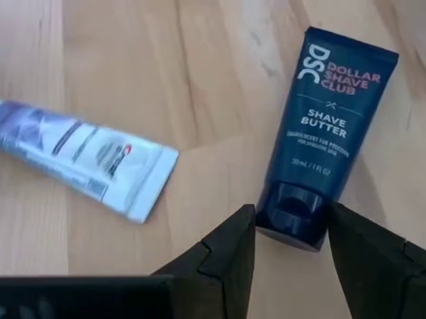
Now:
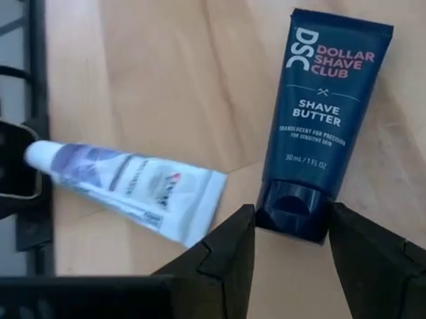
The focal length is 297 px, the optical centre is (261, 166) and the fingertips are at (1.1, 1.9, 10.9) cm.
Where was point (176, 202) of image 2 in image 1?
[125, 173]
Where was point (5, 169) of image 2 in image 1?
out of view
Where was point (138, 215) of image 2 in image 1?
[81, 181]
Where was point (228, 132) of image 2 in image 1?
[185, 112]
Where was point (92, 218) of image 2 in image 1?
[27, 186]
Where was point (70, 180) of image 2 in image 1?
[7, 139]
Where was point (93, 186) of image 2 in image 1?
[34, 148]
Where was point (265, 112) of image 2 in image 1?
[225, 99]
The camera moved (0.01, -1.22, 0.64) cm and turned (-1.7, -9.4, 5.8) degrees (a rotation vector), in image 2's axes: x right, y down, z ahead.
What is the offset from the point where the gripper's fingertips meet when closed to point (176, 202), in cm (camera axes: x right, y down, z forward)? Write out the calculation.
In image 1: (125, 173)
Lens distortion: small
Corrected for the turn = (125, 173) rotated by (1.7, 9.4, -5.8) degrees = (181, 175)
Parallax in y = 175 - 202 = -27 px
Pixels from centre = 175 - 166 = 9 px
Depth = (focal length × move down - pixels from centre × move ahead) / parallax = (297 × (-1.22) - 9 × 0.64) / (-27) = (-362.34 - 5.76) / (-27) = -368.1 / (-27) = 13.6 cm
Right of the camera = (x - centre x) × depth / focal length = (176 - 261) × 13.6 / 297 = -3.9 cm
Down from the camera = (y - centre y) × depth / focal length = (202 - 166) × 13.6 / 297 = 1.6 cm
Offset = (right, down, depth) - fingertips = (-3.9, 1.6, 13.6) - (1.1, 1.9, 10.9) = (-5.0, -0.3, 2.7) cm
If I closed now, would that point be between the fingertips? no
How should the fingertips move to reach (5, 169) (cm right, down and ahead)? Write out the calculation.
In image 1: out of view, so can't triangulate
Depth by eye ≈ 14.1 cm
Right of the camera ≈ -12.4 cm
Down from the camera ≈ 0.2 cm
Offset = (right, down, depth) - fingertips = (-12.4, 0.2, 14.1) - (1.1, 1.9, 10.9) = (-13.5, -1.7, 3.2) cm
If I closed now, would that point be between the fingertips? no
